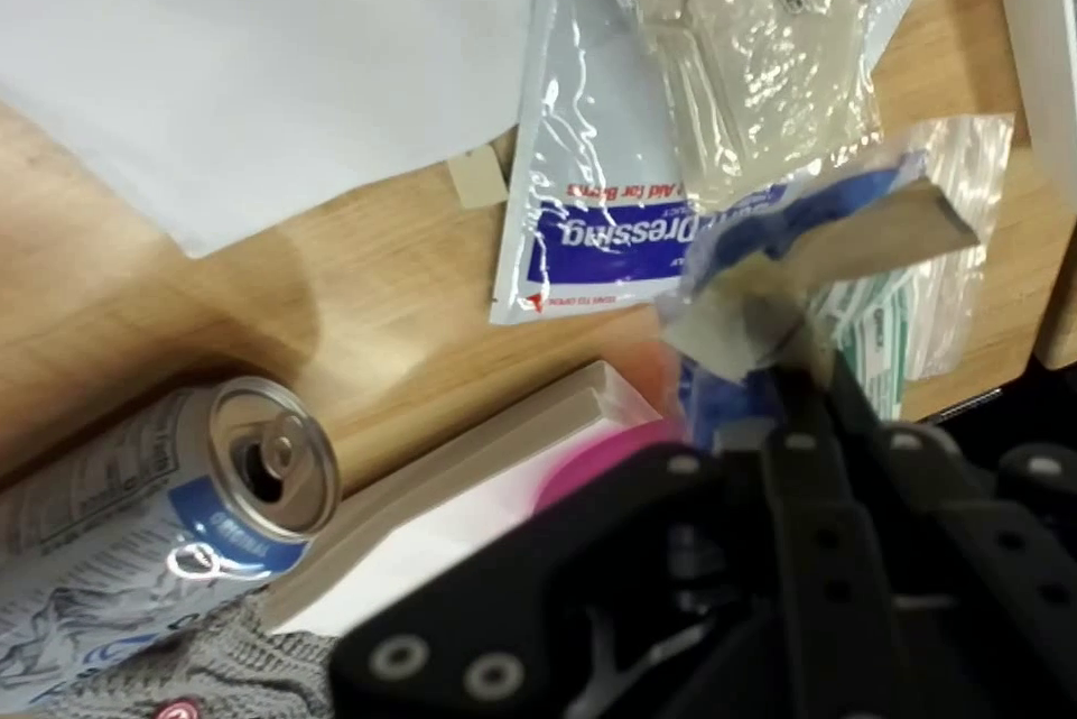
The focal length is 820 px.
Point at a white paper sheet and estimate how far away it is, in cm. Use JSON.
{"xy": [261, 58], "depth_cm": 18.5}
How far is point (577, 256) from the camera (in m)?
0.261
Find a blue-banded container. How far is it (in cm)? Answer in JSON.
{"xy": [177, 513], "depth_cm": 22.6}
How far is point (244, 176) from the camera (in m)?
0.208
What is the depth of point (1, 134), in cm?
18.1
